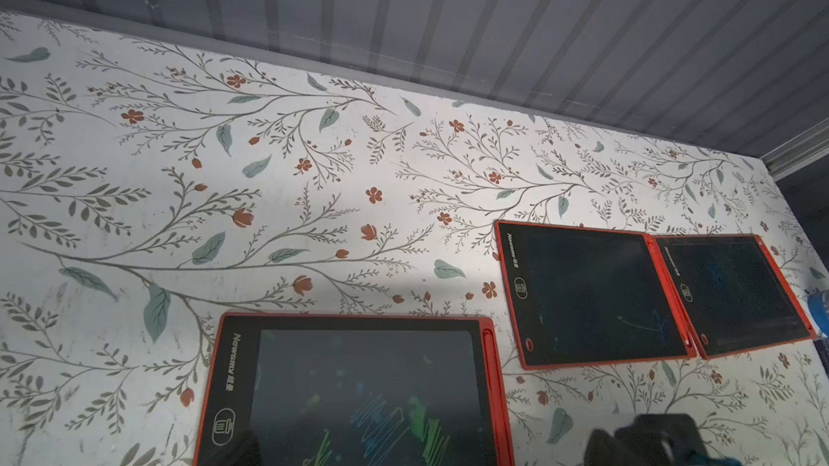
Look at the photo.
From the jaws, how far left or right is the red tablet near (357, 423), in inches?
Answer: 1.8 inches left.
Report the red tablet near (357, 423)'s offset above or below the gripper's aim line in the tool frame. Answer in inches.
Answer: 4.7 inches down.
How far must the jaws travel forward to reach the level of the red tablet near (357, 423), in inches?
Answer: 4.0 inches.
